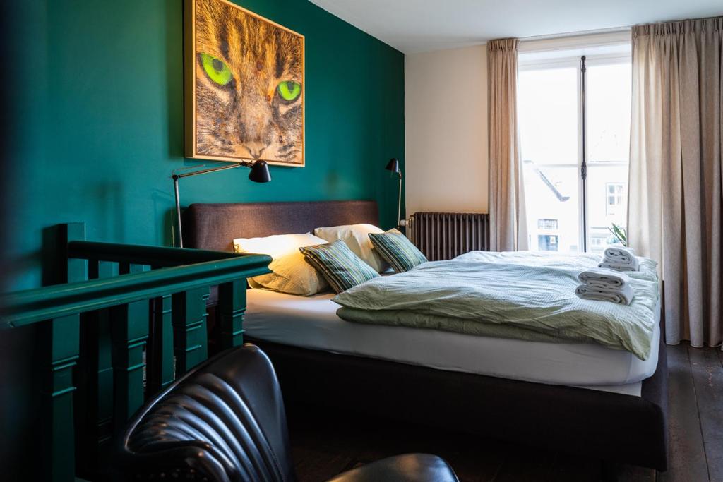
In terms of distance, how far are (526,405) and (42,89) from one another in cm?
217

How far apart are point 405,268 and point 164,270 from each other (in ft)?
8.16

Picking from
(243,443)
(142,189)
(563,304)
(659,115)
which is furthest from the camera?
(659,115)

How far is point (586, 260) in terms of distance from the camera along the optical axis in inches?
147

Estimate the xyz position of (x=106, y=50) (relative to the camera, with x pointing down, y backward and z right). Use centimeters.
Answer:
(-86, -258, -115)

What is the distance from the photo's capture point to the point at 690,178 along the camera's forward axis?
172 inches

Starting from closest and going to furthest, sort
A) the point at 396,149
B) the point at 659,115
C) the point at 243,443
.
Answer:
the point at 243,443
the point at 659,115
the point at 396,149

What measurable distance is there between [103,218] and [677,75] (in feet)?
13.7

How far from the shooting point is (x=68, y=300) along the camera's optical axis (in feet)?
3.59

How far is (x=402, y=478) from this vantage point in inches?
48.8

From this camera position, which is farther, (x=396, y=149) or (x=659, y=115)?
(x=396, y=149)

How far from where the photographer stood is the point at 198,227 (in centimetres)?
301

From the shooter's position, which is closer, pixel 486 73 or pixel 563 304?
pixel 563 304

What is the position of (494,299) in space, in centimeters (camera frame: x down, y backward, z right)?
(24, -238, 55)

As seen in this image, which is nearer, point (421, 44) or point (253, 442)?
point (253, 442)

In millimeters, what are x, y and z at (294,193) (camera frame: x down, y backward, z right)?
(-329, -3988, -464)

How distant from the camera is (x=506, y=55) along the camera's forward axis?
4965 mm

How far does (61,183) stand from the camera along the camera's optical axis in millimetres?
2383

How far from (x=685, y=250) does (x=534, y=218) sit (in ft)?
4.15

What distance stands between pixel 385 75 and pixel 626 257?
8.88 ft

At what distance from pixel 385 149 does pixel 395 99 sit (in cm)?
50

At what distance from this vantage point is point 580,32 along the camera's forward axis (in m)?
4.74

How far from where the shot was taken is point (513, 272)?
3.10m
